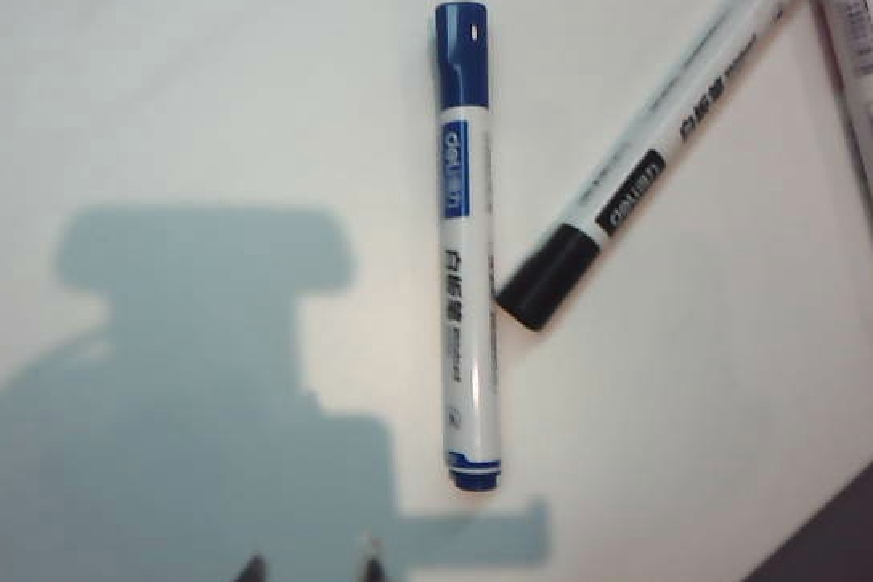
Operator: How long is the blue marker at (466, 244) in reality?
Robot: ~144 mm
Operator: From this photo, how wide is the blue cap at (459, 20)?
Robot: ~15 mm
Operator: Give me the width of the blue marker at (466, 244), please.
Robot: ~15 mm
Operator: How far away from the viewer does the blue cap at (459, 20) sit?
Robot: ~217 mm
